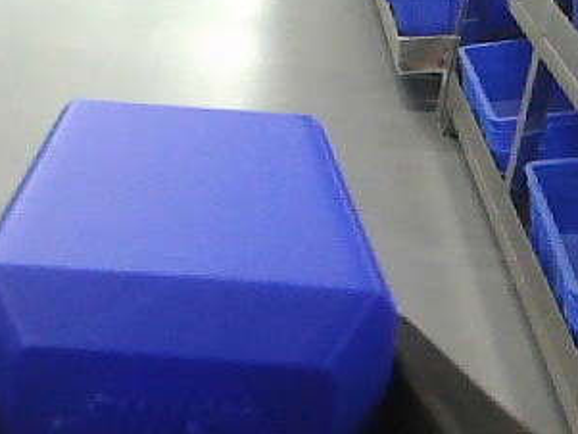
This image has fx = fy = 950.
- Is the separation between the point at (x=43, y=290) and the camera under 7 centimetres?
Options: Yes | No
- No
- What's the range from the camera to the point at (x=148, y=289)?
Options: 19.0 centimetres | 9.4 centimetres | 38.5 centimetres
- 9.4 centimetres
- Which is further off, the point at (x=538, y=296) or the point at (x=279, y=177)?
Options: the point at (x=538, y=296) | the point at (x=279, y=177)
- the point at (x=538, y=296)
